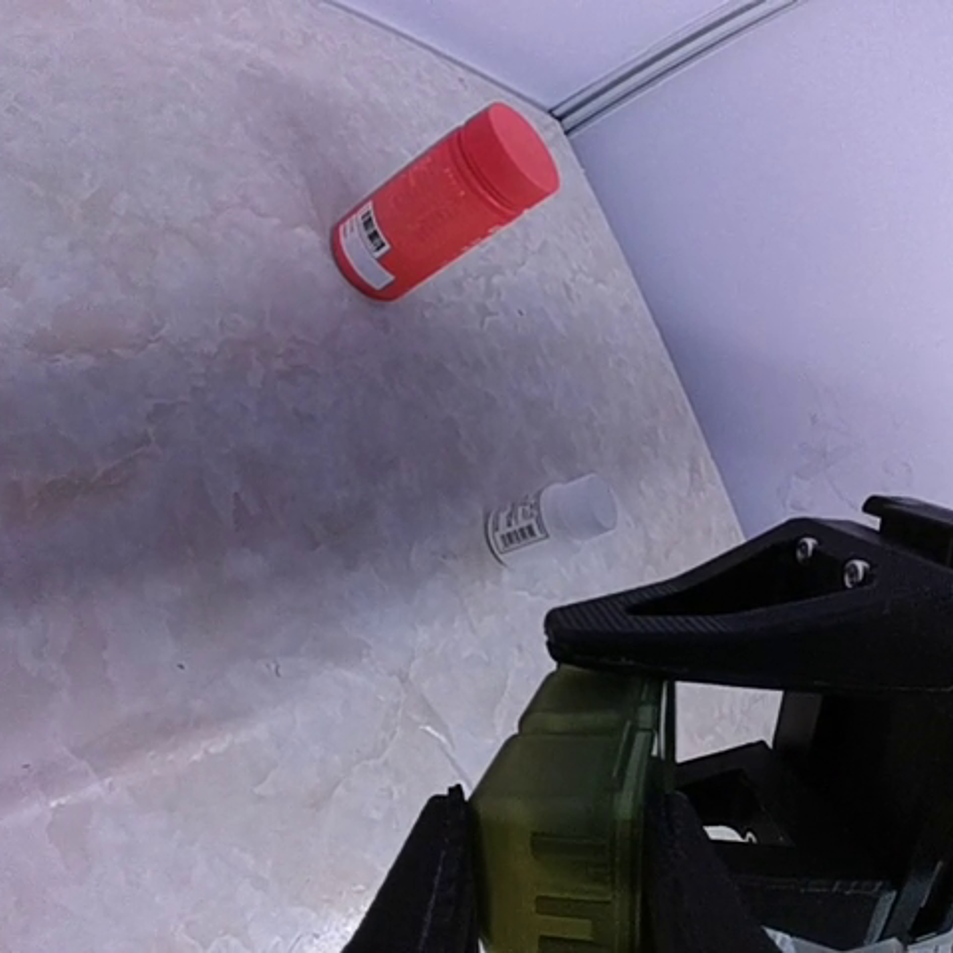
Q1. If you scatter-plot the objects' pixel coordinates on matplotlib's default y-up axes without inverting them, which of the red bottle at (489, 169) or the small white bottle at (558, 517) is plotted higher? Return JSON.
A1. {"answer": "the small white bottle"}

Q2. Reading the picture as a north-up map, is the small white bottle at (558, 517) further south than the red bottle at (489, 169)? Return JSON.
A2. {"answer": "yes"}

